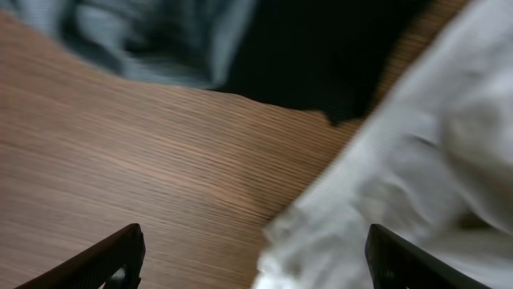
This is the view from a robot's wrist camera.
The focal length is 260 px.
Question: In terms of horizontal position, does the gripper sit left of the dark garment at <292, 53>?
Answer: Yes.

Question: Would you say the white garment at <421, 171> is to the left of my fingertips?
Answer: No.

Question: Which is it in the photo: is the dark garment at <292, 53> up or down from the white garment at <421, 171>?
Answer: up

